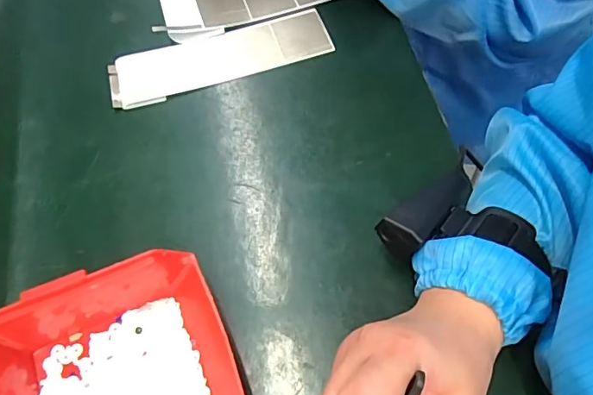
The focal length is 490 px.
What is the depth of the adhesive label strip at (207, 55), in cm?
44.4
